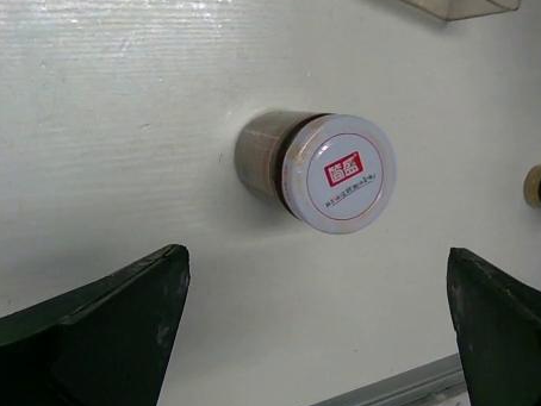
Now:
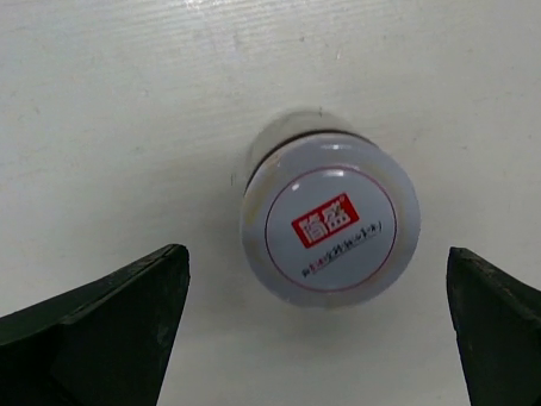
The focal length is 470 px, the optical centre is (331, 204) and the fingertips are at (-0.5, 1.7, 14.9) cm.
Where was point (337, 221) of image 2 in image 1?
[351, 170]
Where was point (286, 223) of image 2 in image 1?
[321, 168]
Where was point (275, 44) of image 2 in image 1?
[266, 58]
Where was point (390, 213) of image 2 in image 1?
[380, 168]
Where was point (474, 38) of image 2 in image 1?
[395, 76]
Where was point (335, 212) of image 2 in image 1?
[350, 163]
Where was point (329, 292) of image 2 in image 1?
[339, 220]
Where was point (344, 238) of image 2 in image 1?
[353, 182]
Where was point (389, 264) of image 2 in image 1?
[376, 204]
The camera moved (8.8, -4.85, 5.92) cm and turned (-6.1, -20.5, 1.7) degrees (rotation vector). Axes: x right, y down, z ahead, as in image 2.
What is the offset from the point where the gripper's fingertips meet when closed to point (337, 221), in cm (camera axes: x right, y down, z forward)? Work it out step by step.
Match in image 1: (351, 170)
Lens distortion: small
Corrected for the turn = (351, 170) rotated by (6.1, 20.5, -1.7) degrees = (530, 110)
Disparity in x = 530 - 337 = 193 px
Pixels from centre = 530 - 331 = 199 px
Depth = (focal length × move right - pixels from centre × move ahead) / disparity = (470 × 8.8 - 199 × 5.92) / 193 = (4136 - 1178.08) / 193 = 2957.92 / 193 = 15.3 cm
Right of the camera = (x - centre x) × depth / focal length = (337 - 331) × 15.3 / 470 = 0.2 cm
Down from the camera = (y - centre y) × depth / focal length = (221 - 204) × 15.3 / 470 = 0.6 cm
From the fingertips = (right, down, depth) - fingertips = (0.2, 0.6, 15.3) - (-0.5, 1.7, 14.9) = (0.7, -1.1, 0.4) cm
Between the fingers? maybe
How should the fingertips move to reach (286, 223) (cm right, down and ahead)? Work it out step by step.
Match in image 1: (321, 168)
Lens distortion: small
Corrected for the turn = (321, 168) rotated by (6.1, 20.5, -1.7) degrees = (495, 111)
Disparity in x = 495 - 286 = 209 px
Pixels from centre = 495 - 331 = 164 px
Depth = (focal length × move right - pixels from centre × move ahead) / disparity = (470 × 8.8 - 164 × 5.92) / 209 = (4136 - 970.88) / 209 = 3165.12 / 209 = 15.1 cm
Right of the camera = (x - centre x) × depth / focal length = (286 - 331) × 15.1 / 470 = -1.4 cm
Down from the camera = (y - centre y) × depth / focal length = (223 - 204) × 15.1 / 470 = 0.6 cm
From the fingertips = (right, down, depth) - fingertips = (-1.4, 0.6, 15.1) - (-0.5, 1.7, 14.9) = (-0.9, -1.1, 0.2) cm
Between the fingers? maybe
